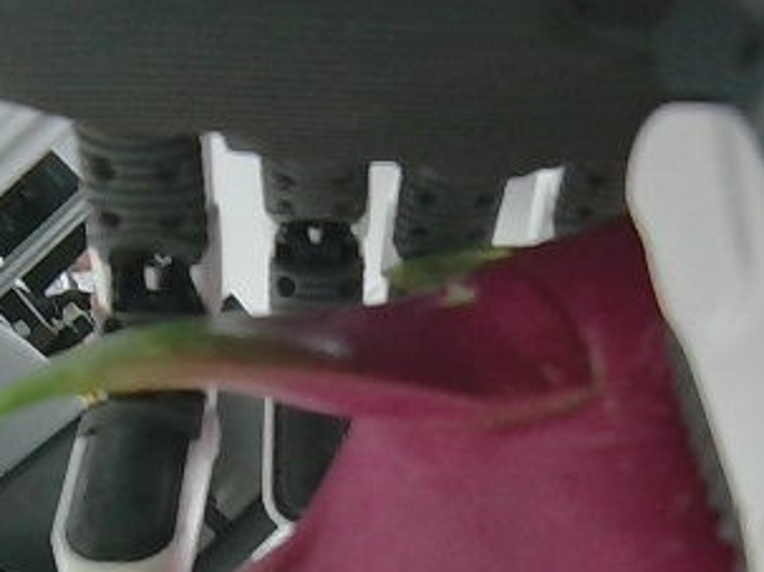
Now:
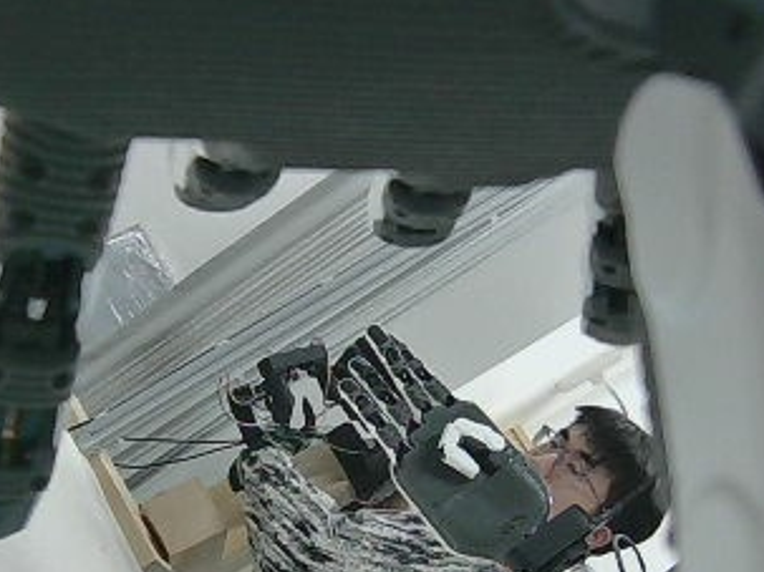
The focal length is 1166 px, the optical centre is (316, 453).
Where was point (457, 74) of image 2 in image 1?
moved
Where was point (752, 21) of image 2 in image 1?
on the gripper
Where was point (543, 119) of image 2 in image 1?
on the gripper
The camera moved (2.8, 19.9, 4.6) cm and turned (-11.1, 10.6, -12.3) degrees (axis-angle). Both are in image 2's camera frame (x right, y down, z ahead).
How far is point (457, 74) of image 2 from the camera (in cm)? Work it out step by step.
Same point in image 1: it moved, so can't triangulate
Depth by eye ≈ 8.9 cm
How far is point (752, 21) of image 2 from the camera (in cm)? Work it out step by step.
Same point in image 1: it moves with the camera, so can't triangulate
Depth by eye ≈ 7.1 cm
